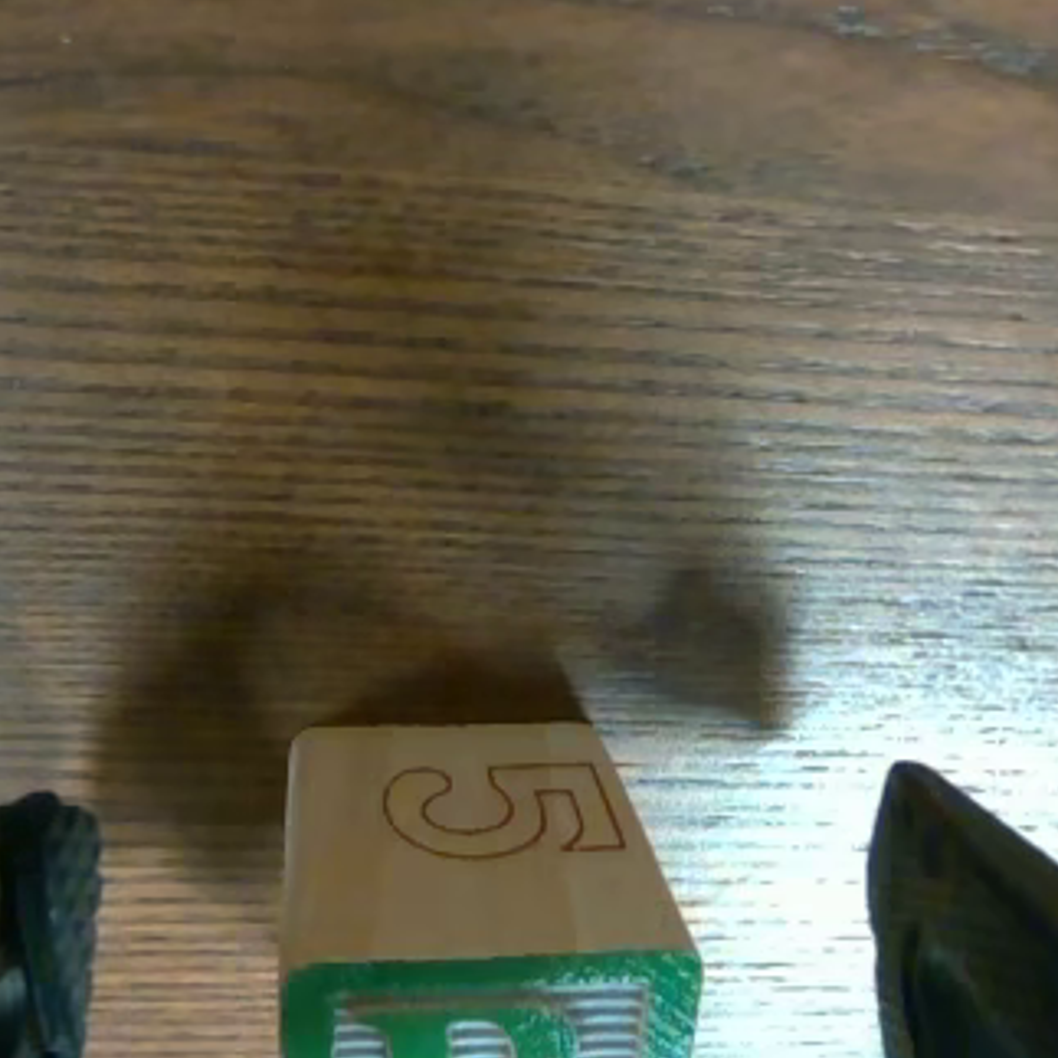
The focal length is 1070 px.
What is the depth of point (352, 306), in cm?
9.0
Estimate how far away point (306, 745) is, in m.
0.10
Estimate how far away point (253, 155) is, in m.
0.09
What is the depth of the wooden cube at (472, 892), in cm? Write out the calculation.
Physical size: about 2.9 cm
Edges: (286, 892), (666, 892)
Size in the image = 666 - 286 = 380 px
Depth = focal length * physical size / size in the image = 1070 * 2.9 / 380 = 8.2 cm
